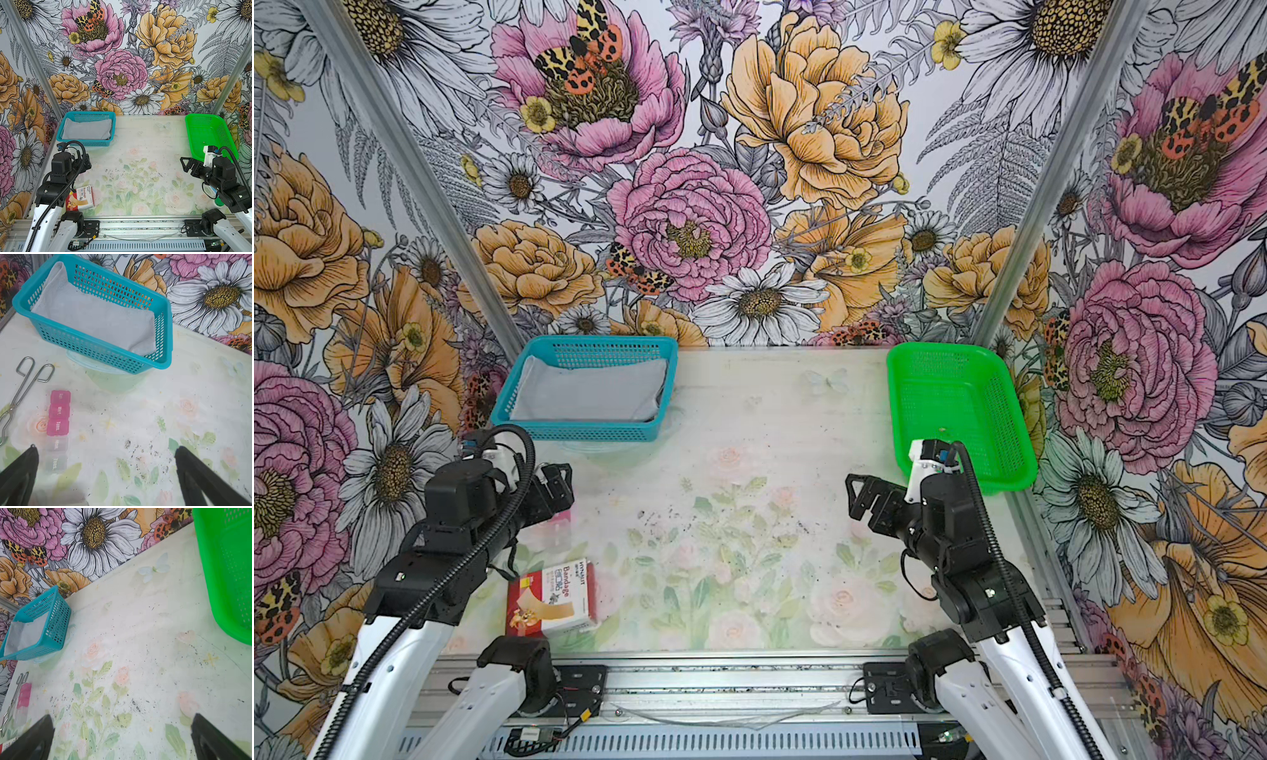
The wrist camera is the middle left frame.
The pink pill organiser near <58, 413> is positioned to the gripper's left.
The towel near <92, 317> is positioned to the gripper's left.
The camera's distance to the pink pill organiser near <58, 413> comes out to 0.283 meters.
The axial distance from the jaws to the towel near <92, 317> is 0.359 meters.
